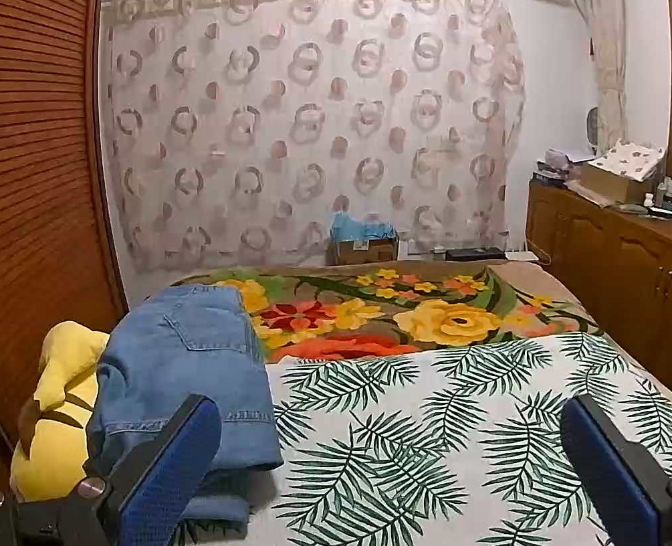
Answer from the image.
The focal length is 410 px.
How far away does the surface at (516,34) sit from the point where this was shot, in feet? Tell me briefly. The surface at (516,34) is at a depth of 6.2 ft.
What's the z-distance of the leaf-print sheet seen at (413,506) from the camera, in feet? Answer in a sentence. Along the camera's viewing axis, the leaf-print sheet seen at (413,506) is 1.1 ft out.
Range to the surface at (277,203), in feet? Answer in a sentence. In this image, the depth of the surface at (277,203) is roughly 6.9 ft.
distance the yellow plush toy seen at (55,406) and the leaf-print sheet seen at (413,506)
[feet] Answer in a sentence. As the crow flies, the yellow plush toy seen at (55,406) to the leaf-print sheet seen at (413,506) is 1.8 ft.
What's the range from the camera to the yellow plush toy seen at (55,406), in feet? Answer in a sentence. Looking through the camera, the yellow plush toy seen at (55,406) is about 1.7 ft away.
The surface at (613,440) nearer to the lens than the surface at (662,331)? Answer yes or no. yes
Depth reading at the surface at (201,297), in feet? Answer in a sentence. Relative to the camera, the surface at (201,297) sits at a depth of 1.6 ft.
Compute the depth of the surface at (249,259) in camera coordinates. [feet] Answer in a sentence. Along the camera's viewing axis, the surface at (249,259) is 7.2 ft out.
